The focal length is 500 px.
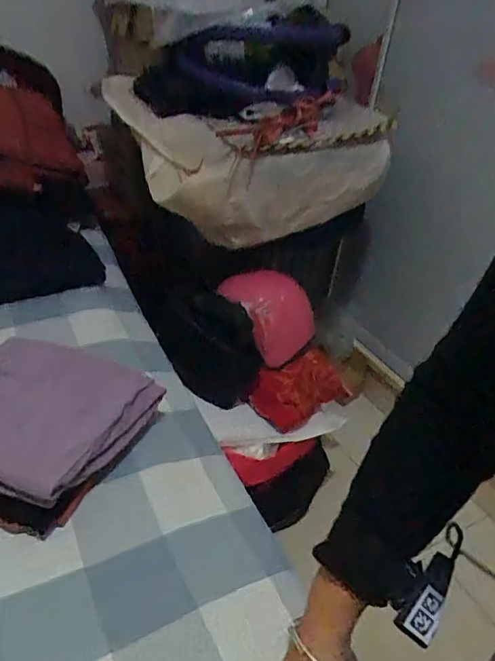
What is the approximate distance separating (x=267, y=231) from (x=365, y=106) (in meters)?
0.42

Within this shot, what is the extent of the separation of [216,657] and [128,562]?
148 mm

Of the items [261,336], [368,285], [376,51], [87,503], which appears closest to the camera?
[87,503]

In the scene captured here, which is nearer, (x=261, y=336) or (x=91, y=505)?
(x=91, y=505)

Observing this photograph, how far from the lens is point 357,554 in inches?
17.21

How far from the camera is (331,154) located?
1.08m

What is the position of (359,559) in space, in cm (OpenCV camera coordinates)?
(9.8, 20.0, 43.6)

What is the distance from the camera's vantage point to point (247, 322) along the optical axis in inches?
40.75

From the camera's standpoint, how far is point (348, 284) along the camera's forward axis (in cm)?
140.5

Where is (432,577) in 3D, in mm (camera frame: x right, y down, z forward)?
(153, 205, 414)

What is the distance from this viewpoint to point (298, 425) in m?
1.09

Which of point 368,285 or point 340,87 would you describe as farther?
point 368,285

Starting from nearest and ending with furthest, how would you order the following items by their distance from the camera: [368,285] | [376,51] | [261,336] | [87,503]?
[87,503], [261,336], [376,51], [368,285]

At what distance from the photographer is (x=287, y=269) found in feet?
3.97

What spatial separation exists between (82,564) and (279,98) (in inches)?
38.01

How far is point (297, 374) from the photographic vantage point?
1.10m

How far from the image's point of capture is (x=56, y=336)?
985 mm

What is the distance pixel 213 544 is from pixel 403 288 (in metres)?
1.10

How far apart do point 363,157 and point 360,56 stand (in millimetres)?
271

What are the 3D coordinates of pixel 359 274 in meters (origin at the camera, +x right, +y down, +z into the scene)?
(0.317, -0.159, 1.415)

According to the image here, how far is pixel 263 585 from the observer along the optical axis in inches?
22.98

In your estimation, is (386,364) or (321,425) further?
(386,364)

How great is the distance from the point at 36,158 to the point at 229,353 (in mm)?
642
